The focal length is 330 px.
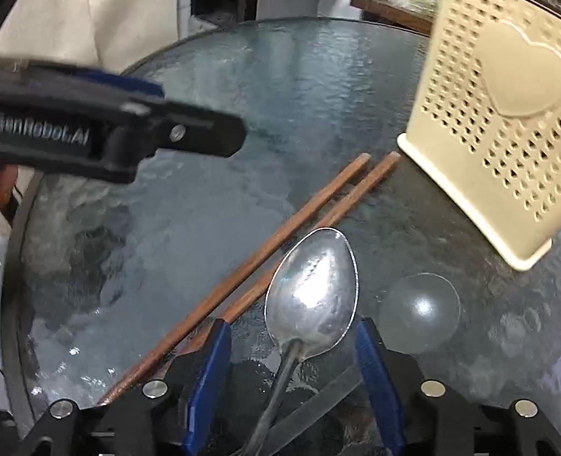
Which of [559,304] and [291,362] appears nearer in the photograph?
[291,362]

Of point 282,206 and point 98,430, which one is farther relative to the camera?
point 282,206

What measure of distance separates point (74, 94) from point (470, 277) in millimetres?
194

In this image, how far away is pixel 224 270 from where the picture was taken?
15.5cm

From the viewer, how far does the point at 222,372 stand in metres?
0.099

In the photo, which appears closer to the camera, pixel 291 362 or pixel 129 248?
pixel 291 362

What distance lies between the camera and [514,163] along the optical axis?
0.478 ft

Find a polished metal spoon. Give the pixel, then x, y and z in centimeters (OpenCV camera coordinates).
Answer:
(310, 288), at (1.2, 2.4, 12.9)

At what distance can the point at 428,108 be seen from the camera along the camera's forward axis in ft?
0.631

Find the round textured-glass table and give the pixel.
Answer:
(238, 72)

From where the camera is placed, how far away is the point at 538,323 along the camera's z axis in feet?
0.469

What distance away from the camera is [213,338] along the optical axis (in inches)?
4.06

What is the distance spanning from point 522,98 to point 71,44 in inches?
42.94

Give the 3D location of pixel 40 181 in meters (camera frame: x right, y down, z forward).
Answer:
(-0.168, -0.034, 0.185)

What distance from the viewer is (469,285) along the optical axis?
15.8 cm

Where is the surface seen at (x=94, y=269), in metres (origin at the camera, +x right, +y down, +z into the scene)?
(-0.096, 0.020, 0.149)

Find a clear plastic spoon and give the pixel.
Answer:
(420, 313)

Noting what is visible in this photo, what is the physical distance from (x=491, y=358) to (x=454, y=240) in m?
0.074

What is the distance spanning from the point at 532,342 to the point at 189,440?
6.99 inches

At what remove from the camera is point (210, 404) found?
0.082 m
